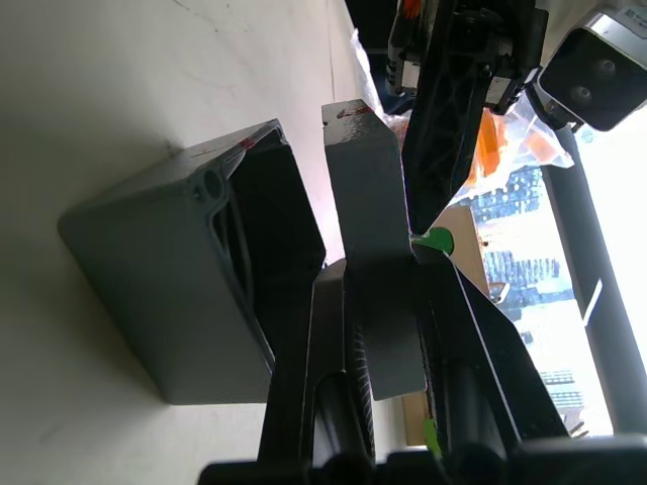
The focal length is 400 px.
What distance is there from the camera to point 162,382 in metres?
0.11

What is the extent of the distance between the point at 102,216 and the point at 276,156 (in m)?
0.08

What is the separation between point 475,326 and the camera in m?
0.06

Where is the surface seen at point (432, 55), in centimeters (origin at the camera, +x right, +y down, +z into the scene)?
(4.2, -7.1, 15.1)

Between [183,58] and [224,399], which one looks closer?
[224,399]

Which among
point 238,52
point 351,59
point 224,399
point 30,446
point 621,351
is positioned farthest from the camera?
point 621,351

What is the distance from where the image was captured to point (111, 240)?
0.09m

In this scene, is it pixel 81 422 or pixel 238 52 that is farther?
pixel 238 52

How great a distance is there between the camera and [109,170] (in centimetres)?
11.0

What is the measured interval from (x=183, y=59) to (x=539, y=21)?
0.455 ft

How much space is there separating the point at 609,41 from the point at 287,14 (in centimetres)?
23.3

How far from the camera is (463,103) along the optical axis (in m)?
0.15

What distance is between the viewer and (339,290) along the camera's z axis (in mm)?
82

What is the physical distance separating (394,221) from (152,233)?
0.06m

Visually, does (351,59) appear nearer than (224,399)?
No

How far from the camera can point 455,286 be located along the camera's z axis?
0.239ft

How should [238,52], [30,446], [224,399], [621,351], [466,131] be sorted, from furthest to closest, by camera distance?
[621,351] > [238,52] > [466,131] > [224,399] > [30,446]

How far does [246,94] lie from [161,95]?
3.21 inches

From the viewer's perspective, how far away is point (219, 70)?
0.614ft

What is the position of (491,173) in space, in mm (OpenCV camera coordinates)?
(239, -94, 554)

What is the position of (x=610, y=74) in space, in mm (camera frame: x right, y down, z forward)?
(114, -66, 154)

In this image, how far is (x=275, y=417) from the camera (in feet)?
0.20

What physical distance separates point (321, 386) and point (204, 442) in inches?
3.73
